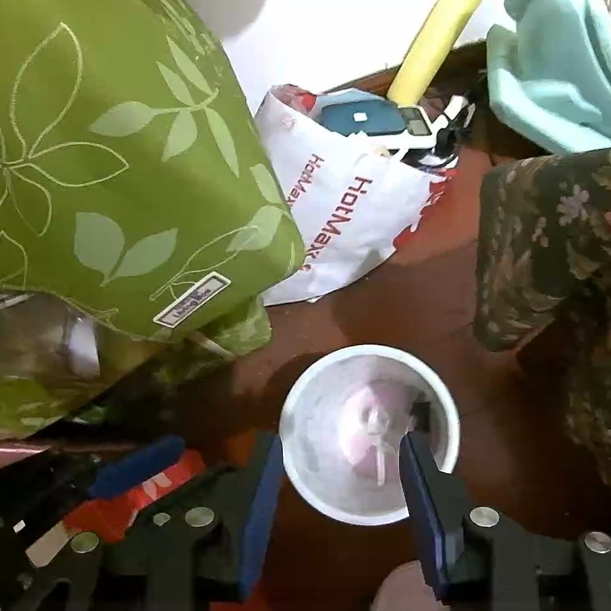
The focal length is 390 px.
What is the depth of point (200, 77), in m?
0.174
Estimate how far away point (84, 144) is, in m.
0.118
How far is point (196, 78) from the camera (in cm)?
16.9
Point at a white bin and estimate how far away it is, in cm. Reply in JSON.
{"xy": [370, 433], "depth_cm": 54.7}
